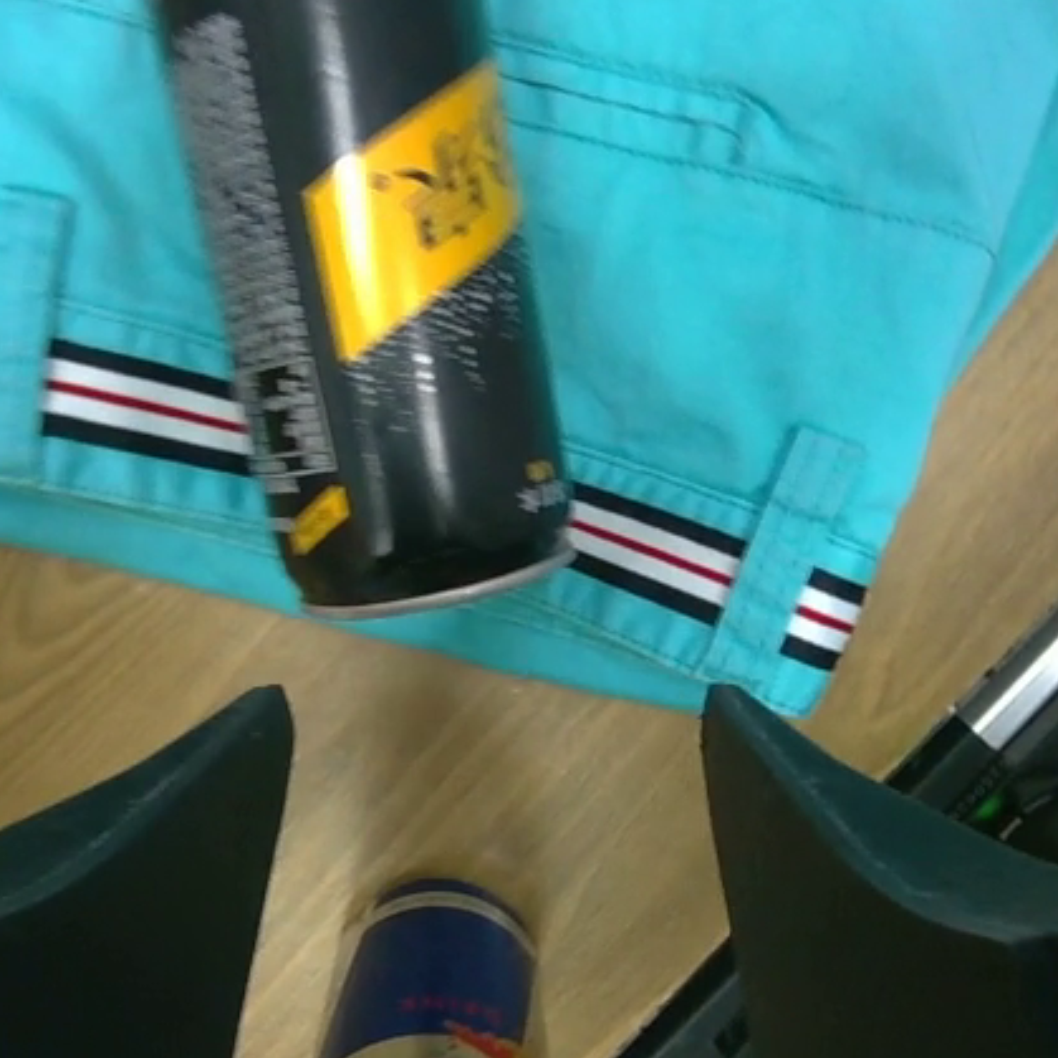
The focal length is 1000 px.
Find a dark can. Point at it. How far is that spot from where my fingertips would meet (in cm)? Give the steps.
Where the fingertips would meet: at (493, 715), depth ~ 14.9 cm
Dark can: at (339, 92), depth ~ 14.8 cm
Forward = object depth - fingertip depth = 14.8 - 14.9 = -0.1 cm
Right of the fingertips ~ -2.3 cm
Down from the fingertips ~ -9.4 cm
Total distance = sqrt(forward**2 + right**2 + down**2) = sqrt((-0.1)**2 + (-2.3)**2 + (-9.4)**2) = 9.7 cm
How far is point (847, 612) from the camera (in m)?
0.199
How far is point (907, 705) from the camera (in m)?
0.253
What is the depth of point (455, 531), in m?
0.164
